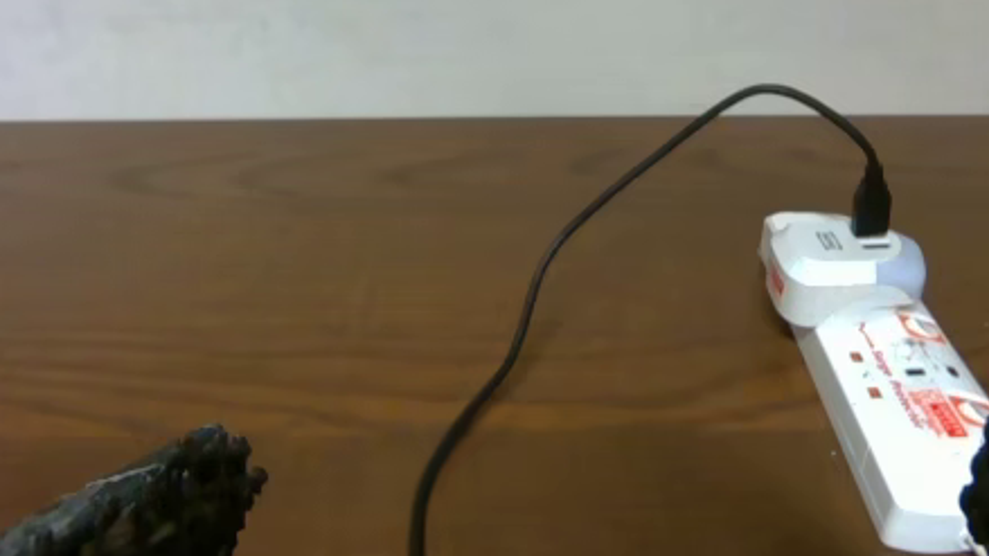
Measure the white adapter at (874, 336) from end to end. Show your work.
True size: about 15.9 cm
Edge pixels: (819, 214), (965, 535)
Size in pixels = sqrt((965 - 819)^2 + (535 - 214)^2) = 353 px
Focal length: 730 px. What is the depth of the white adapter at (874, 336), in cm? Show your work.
Distance from the camera = focal length * true size / size in pixels = 730 * 15.9 / 353 = 32.9 cm
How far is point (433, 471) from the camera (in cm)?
29.9
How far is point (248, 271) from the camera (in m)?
0.425
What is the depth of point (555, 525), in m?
0.277
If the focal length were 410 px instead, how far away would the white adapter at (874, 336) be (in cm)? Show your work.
Distance from the camera = focal length * true size / size in pixels = 410 * 15.9 / 353 = 18.5 cm
